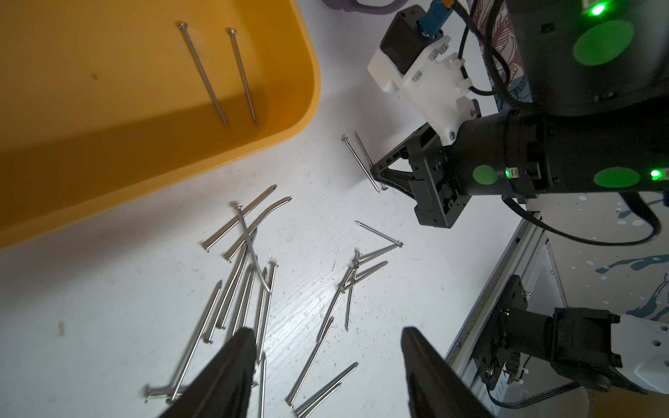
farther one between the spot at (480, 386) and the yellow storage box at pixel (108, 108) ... the spot at (480, 386)
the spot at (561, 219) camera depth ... 55.7 cm
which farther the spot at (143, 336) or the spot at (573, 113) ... the spot at (143, 336)
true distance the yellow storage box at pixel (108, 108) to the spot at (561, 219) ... 80.9 cm
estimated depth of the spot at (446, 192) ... 18.3 cm
